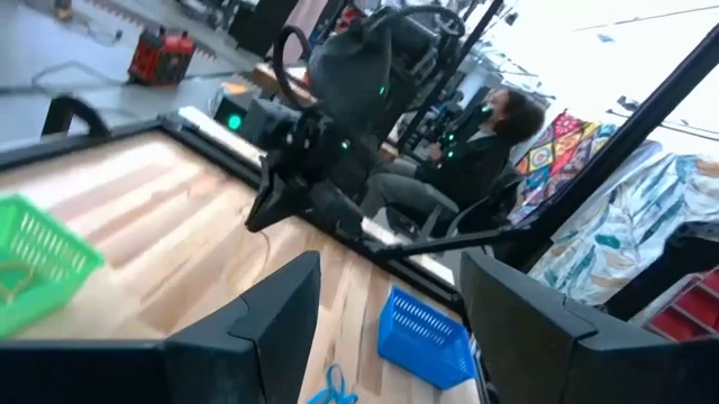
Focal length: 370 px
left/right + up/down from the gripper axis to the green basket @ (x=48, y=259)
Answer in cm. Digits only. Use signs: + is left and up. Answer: (+31.9, -11.6)
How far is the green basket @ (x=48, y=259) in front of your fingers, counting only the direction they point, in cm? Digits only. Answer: 21.7
